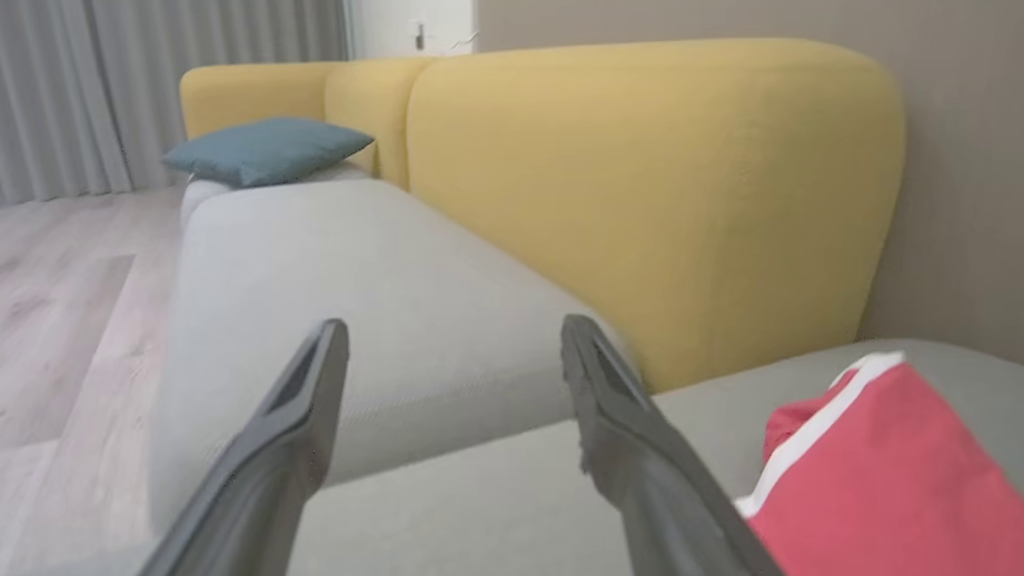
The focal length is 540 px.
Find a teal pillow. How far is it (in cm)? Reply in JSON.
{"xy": [265, 154], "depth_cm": 151.7}
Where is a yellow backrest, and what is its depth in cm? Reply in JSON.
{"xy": [675, 170], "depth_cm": 62.5}
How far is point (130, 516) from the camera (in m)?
0.86
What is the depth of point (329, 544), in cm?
34.3
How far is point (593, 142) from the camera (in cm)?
75.7
